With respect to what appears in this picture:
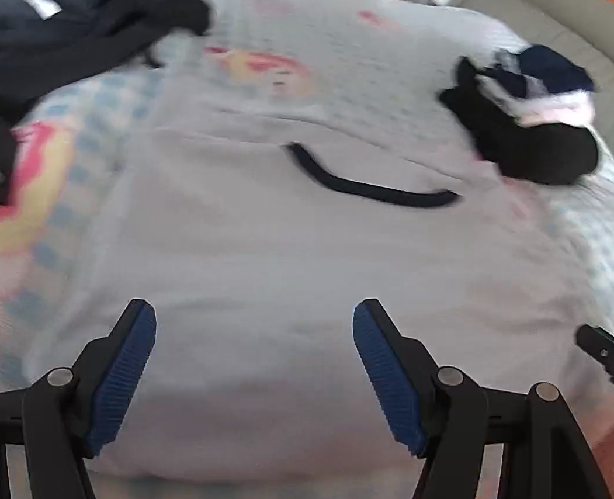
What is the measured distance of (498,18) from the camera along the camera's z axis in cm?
100.4

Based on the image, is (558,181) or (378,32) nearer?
(558,181)

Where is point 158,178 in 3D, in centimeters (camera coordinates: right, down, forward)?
(-8.3, -3.9, 18.6)

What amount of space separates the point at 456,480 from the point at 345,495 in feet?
0.342

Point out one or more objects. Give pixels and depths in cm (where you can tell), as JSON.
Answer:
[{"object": "headboard", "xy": [610, 33]}, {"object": "pale shirt", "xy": [288, 267], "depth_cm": 18.4}]

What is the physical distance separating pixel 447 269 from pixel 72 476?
0.232m

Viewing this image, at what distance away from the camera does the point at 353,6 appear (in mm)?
791

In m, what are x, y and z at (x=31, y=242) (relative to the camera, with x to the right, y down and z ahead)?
(-0.117, 0.000, 0.122)

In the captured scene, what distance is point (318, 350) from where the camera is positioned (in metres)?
0.161

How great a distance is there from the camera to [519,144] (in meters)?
0.456

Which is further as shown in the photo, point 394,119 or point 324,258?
point 394,119

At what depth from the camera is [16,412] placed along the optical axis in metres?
0.056

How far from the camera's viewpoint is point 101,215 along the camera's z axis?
0.513 feet

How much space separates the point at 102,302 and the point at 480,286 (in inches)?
9.09

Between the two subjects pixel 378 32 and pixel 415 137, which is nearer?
pixel 415 137

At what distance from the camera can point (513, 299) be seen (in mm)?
242

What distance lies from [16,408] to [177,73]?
0.307m

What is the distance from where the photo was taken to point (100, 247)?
147mm
